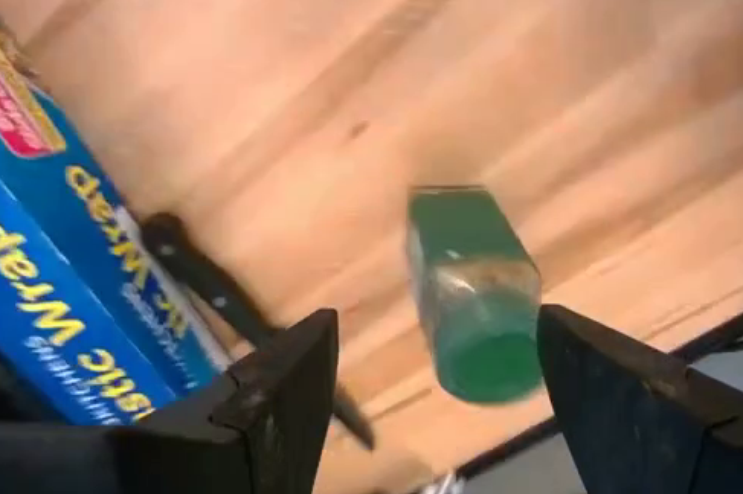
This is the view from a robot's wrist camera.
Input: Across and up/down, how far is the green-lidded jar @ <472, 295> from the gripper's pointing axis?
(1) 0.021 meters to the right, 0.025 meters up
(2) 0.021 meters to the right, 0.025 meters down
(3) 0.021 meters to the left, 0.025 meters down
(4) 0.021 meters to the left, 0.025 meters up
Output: 2
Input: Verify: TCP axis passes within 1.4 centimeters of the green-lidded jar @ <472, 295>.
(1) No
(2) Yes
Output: 1
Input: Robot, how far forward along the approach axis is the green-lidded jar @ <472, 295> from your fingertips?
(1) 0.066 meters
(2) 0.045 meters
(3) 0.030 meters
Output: 1
